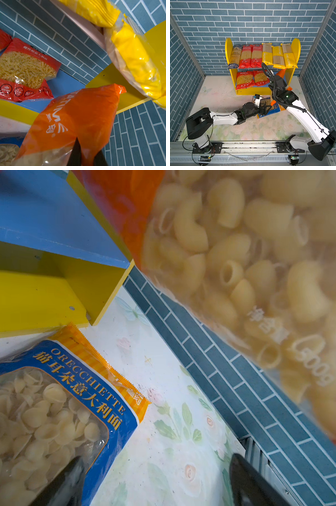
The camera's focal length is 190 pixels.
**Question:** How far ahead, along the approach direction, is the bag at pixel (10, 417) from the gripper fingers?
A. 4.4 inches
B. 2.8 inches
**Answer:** B

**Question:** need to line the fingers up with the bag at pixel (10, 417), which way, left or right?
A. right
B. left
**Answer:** B

